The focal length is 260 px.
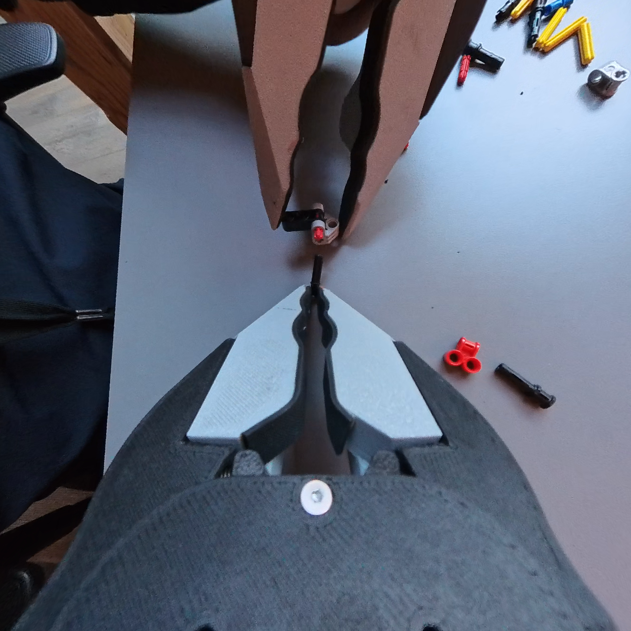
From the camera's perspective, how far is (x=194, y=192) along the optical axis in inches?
7.46

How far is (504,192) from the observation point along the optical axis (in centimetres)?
14.2

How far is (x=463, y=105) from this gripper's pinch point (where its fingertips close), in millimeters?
140

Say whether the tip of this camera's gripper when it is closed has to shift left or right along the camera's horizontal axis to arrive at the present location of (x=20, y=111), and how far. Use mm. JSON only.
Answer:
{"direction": "left", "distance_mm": 1591}

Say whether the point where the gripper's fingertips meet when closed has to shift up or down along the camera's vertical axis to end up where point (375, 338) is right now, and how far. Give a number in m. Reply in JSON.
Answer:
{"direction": "down", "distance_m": 0.022}

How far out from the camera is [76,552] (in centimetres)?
4.5

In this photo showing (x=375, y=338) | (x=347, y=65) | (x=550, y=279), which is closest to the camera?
(x=375, y=338)

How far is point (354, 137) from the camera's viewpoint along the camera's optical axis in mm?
145

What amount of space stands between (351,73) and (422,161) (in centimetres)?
8.4

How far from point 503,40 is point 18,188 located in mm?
330

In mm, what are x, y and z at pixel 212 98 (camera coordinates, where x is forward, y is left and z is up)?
(201, 78, 164)

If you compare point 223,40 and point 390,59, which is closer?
point 390,59

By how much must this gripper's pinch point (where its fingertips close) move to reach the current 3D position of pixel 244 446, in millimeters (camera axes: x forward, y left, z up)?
(-89, 17, -46)

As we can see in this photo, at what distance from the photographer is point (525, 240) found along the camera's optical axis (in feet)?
0.448

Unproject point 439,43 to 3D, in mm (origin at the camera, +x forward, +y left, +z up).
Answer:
(105, -49, 108)

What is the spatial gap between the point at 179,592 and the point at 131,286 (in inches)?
7.66

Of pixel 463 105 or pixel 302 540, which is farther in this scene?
pixel 463 105

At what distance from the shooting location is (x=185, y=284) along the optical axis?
0.178 m

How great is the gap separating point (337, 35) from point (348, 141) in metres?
0.046

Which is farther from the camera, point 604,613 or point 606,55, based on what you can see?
point 606,55

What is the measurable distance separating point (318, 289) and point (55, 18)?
37.26 inches

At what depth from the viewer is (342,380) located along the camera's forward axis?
80 millimetres

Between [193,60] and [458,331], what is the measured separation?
0.283 m

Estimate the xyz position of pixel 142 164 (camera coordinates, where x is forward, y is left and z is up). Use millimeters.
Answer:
(205, 134, 117)

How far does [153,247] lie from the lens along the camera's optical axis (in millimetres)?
189

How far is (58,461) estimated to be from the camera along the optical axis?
194mm

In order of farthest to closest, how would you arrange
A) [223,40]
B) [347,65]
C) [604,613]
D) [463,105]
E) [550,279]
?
1. [223,40]
2. [347,65]
3. [463,105]
4. [550,279]
5. [604,613]
